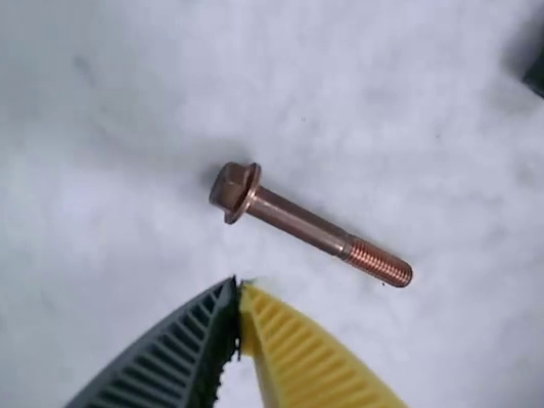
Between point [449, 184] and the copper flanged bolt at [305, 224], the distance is 1.9 inches.
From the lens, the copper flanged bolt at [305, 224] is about 5.9 inches away.
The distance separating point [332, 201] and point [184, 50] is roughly 2.6 inches.
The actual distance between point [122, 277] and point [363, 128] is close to 3.9 inches.
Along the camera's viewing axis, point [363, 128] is 5.7 inches out.
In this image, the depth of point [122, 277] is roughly 6.6 inches.
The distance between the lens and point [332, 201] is 6.1 inches.
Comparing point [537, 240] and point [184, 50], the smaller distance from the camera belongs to point [184, 50].
